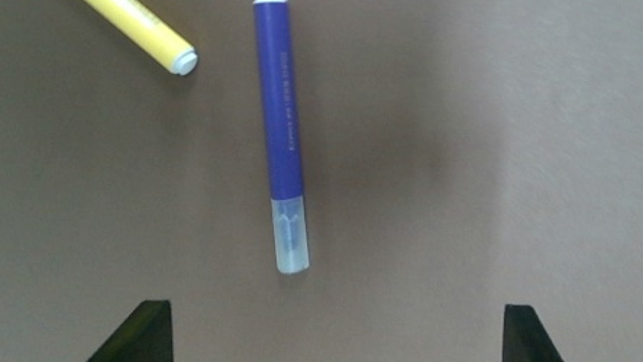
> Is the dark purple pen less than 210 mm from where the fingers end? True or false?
True.
